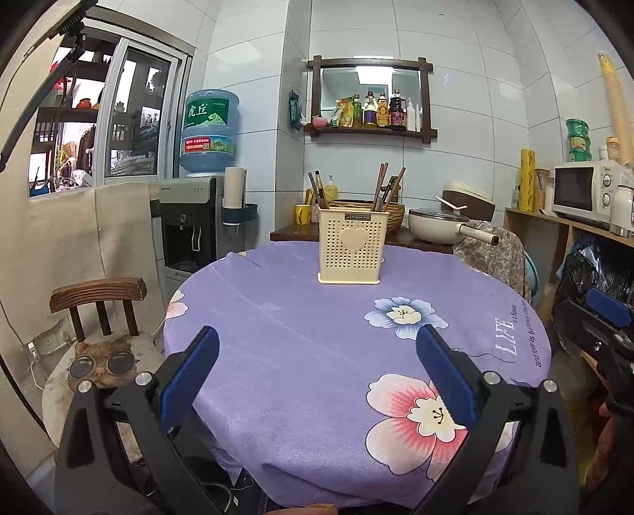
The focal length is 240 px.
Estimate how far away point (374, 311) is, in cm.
39.0
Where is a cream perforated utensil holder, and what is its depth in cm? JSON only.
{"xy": [351, 235], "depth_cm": 48.1}
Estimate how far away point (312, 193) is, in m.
1.378
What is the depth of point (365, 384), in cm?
23.0
